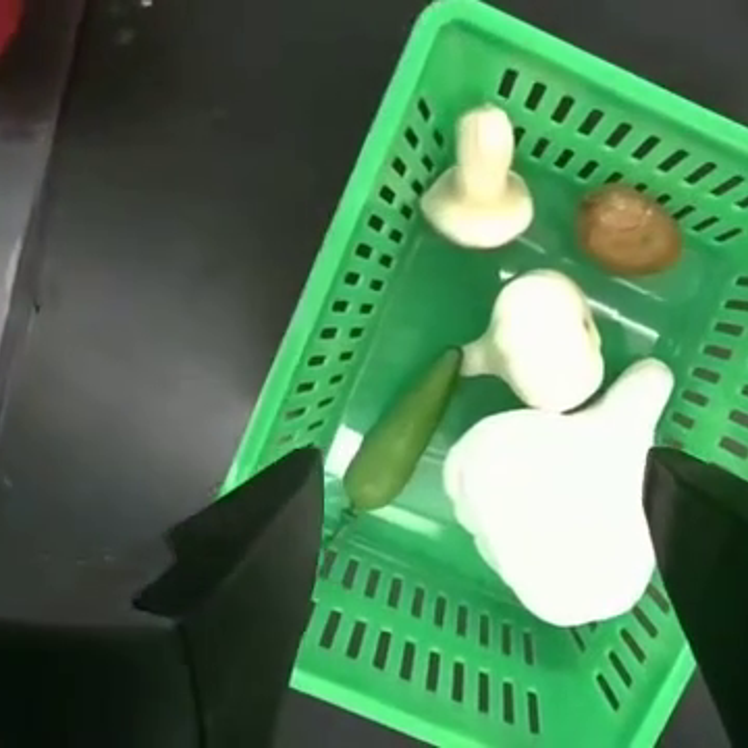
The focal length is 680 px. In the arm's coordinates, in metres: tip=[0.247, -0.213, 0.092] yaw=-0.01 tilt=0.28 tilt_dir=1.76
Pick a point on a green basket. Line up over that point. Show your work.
Green basket: at (429, 655)
Going straight down, the gripper lands at: (492, 426)
Error right in the image ~ -0.016 m
Error up in the image ~ -0.061 m
Image right, in the arm's axes = (cos(yaw), sin(yaw)) = (cos(-0.01), sin(-0.01)) = (1.000, -0.010)
Image up, in the arm's axes = (-sin(yaw), cos(yaw)) = (0.010, 1.000)
Move = error right * image right + error up * image up = -0.016 * (1.000, -0.010) + (-0.061) * (0.010, 1.000) = (-0.017, -0.061) m
New position = tip + move = (0.247, -0.213) + (-0.017, -0.061) = (0.230, -0.274) m
Distance to move = sqrt((-0.017)**2 + (-0.061)**2) = 0.063 m
Already lined up (within 0.02 m)? 0.063 >= 0.02, so no
